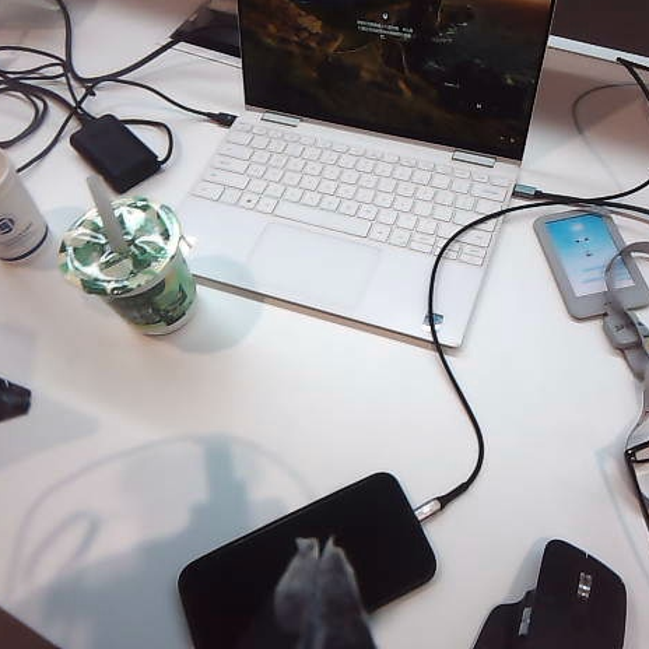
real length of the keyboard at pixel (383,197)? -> Roughly 0.275 metres at its longest.
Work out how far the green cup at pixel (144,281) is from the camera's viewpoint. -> Estimated at 0.462 metres.
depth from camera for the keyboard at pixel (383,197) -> Depth: 0.602 metres.
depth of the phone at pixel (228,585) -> Its depth is about 0.427 metres.
